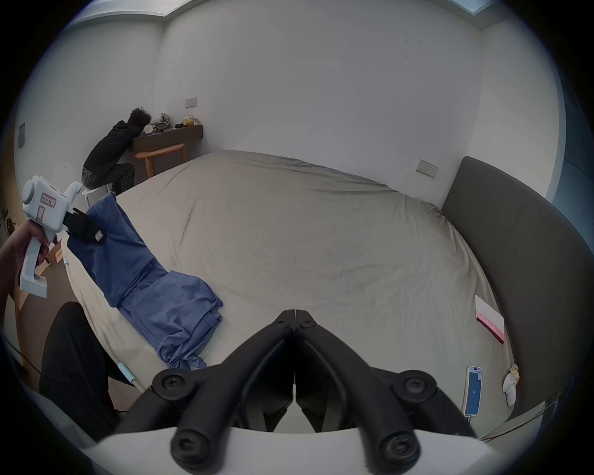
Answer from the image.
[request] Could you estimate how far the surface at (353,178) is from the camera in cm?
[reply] Close to 116.4cm.
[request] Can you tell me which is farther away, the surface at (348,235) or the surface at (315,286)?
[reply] The surface at (348,235) is the farther one.
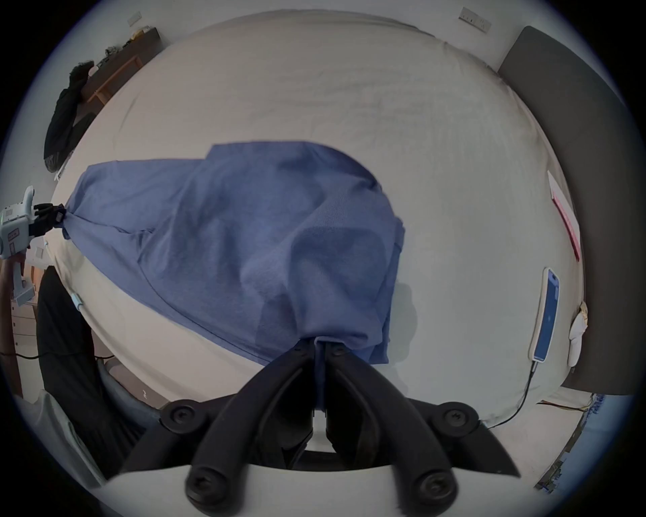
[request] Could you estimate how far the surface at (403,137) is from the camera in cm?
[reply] Close to 19.1cm.
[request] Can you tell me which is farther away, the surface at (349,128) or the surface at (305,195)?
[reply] The surface at (349,128) is the farther one.
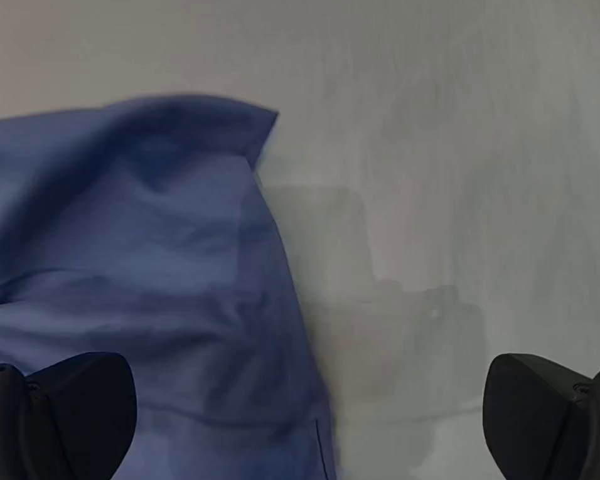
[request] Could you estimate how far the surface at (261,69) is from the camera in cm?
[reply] Close to 18.1cm.
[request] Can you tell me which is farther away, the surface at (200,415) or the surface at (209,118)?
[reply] The surface at (209,118) is the farther one.
